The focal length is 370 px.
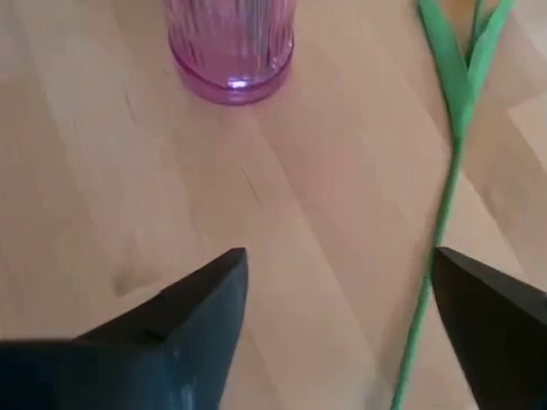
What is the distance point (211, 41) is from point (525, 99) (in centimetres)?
18.9

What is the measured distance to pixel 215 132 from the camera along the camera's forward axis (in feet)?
0.665

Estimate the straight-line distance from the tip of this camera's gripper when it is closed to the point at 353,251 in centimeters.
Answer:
8.0

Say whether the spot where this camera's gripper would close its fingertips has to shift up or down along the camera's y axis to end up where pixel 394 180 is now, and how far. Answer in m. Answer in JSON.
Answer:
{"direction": "up", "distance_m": 0.031}

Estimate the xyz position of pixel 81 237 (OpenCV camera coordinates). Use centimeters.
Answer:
(-9.2, 1.6, 18.5)

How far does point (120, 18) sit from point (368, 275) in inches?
8.04

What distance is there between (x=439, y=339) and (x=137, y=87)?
0.678 ft

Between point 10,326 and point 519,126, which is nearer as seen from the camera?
point 10,326

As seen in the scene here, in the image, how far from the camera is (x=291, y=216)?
0.189 meters

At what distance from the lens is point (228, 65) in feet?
0.595

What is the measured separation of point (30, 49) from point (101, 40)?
38 millimetres

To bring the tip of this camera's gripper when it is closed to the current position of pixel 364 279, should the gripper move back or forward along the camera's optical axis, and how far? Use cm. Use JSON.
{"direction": "forward", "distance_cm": 7.2}

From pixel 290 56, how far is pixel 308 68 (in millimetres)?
20

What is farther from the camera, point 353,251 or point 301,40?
point 301,40

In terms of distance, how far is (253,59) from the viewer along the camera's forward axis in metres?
0.179

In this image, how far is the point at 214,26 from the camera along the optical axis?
162 millimetres

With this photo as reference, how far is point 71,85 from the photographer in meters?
0.209

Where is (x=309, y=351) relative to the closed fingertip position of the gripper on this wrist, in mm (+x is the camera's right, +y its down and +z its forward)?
(-3, 50, 63)

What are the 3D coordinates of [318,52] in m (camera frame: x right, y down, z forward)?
(0.027, -0.092, 0.219)

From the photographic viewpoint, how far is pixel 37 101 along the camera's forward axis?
0.206 m

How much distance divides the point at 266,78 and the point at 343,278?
0.111 metres

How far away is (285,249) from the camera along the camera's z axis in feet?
0.605

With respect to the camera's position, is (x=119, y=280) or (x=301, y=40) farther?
(x=301, y=40)

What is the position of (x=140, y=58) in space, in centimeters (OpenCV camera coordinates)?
(-7.5, -8.3, 21.6)

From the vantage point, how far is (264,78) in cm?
19.4
